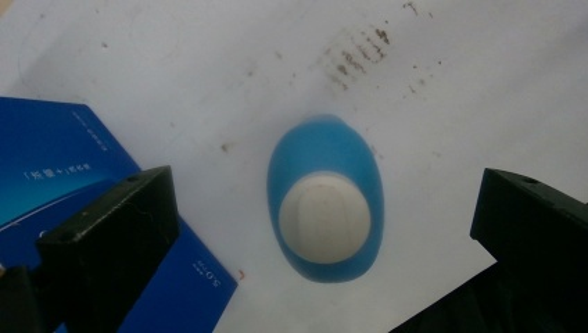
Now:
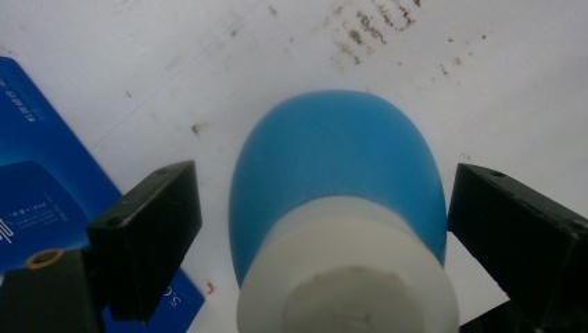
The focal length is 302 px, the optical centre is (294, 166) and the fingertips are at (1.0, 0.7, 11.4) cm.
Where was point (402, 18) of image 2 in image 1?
[377, 53]
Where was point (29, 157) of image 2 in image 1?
[107, 176]
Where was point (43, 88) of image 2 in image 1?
[108, 124]
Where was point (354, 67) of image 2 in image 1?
[343, 92]
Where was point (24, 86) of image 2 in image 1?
[96, 124]
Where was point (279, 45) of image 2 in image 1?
[285, 79]
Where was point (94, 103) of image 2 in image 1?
[146, 133]
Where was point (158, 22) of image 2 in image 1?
[193, 69]
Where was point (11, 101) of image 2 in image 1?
[91, 136]
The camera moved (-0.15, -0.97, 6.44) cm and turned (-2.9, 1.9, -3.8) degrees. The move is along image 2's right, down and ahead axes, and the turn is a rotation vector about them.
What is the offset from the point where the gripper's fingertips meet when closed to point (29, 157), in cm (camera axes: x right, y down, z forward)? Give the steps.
Same point in image 1: (107, 176)
Lens distortion: small
Without the rotation = (107, 176) rotated by (2.9, -1.9, 3.8) degrees = (93, 148)
Shift in x = 93 - 29 = 64 px
Pixels from centre = 93 - 294 = -201 px
Depth = (focal length × move right - pixels from centre × move ahead) / shift = (302 × (-0.15) - (-201) × 6.44) / 64 = (-45.3 - (-1294.44)) / 64 = 1249.14 / 64 = 19.5 cm
Right of the camera ≈ -17.3 cm
Down from the camera ≈ -0.6 cm
Offset = (right, down, depth) - fingertips = (-17.3, -0.6, 19.5) - (1.0, 0.7, 11.4) = (-18.3, -1.3, 8.1) cm
If I closed now, would that point be between the fingertips? no
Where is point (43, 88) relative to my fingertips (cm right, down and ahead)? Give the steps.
Same point in image 1: (108, 124)
Lens distortion: small
Without the rotation = (108, 124) rotated by (2.9, -1.9, 3.8) degrees = (96, 94)
Shift in x = 96 - 43 = 53 px
Pixels from centre = 96 - 294 = -198 px
Depth = (focal length × move right - pixels from centre × move ahead) / shift = (302 × (-0.15) - (-198) × 6.44) / 53 = (-45.3 - (-1275.12)) / 53 = 1229.82 / 53 = 23.2 cm
Right of the camera ≈ -19.5 cm
Down from the camera ≈ -6.1 cm
Offset = (right, down, depth) - fingertips = (-19.5, -6.1, 23.2) - (1.0, 0.7, 11.4) = (-20.5, -6.8, 11.8) cm
If I closed now, would that point be between the fingertips? no
